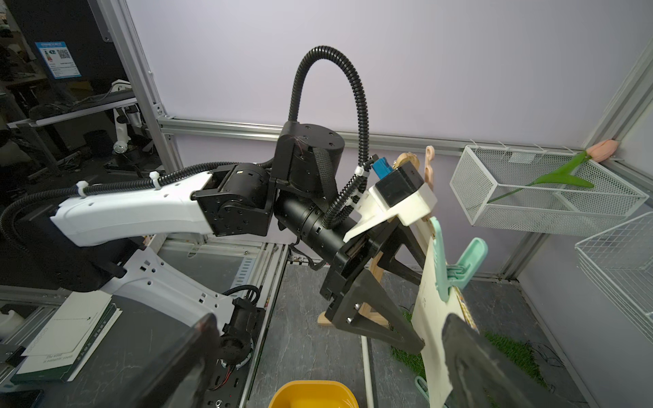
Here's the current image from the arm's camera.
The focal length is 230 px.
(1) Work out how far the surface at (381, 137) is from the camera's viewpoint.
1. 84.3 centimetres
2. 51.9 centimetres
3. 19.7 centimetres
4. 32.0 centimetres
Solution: 2
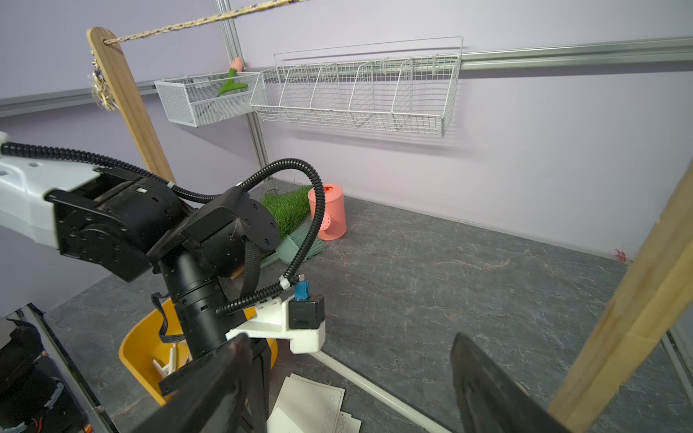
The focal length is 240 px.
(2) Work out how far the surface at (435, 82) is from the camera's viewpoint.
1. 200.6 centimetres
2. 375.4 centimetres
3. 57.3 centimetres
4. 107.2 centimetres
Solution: 3
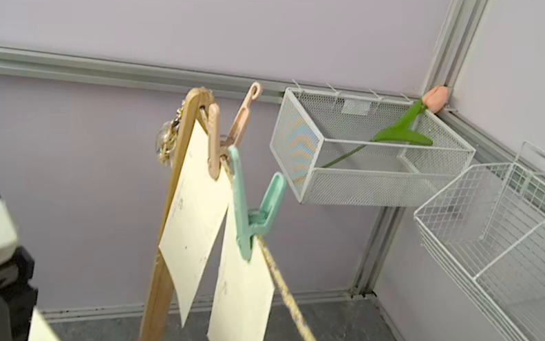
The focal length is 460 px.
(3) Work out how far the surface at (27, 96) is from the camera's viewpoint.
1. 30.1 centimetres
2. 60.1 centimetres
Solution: 2
